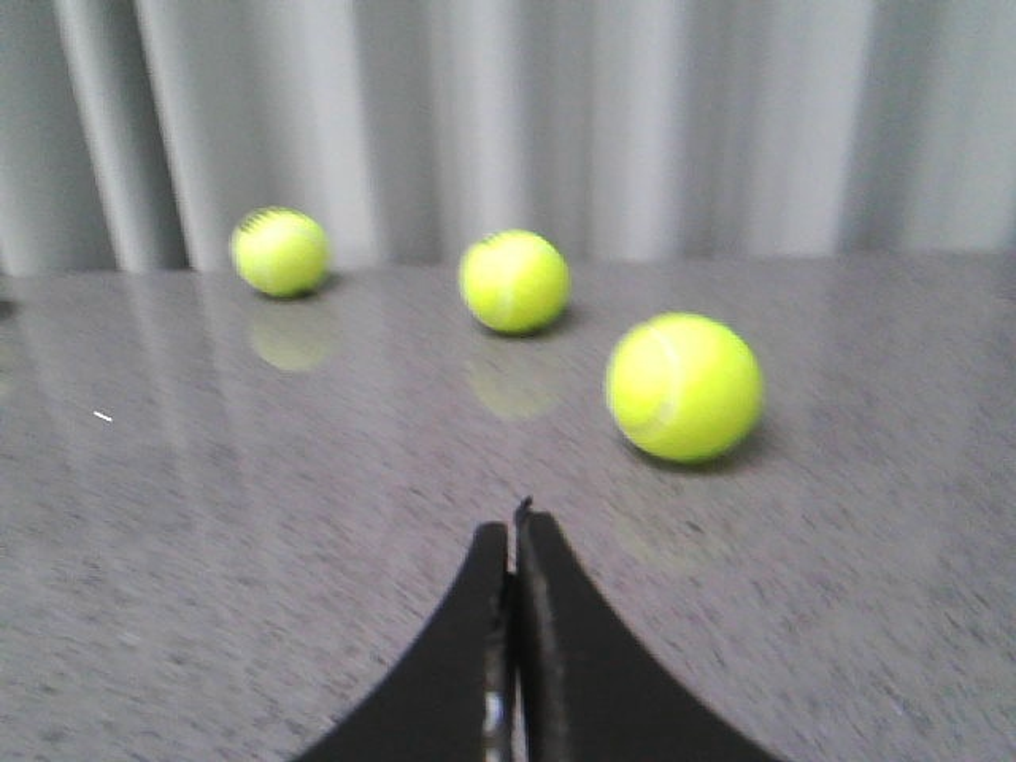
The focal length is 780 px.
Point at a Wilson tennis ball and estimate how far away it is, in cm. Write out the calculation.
Position in the image: (280, 246)
Endpoints: (232, 251), (327, 251)
Size in the image = 327 - 232 = 95 px
Actual size ~ 6.8 cm
Distance from the camera = focal length * actual size / size in the image = 780 * 6.8 / 95 = 55.8 cm
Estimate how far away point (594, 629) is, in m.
0.082
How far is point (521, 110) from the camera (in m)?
0.613
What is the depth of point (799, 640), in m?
0.258
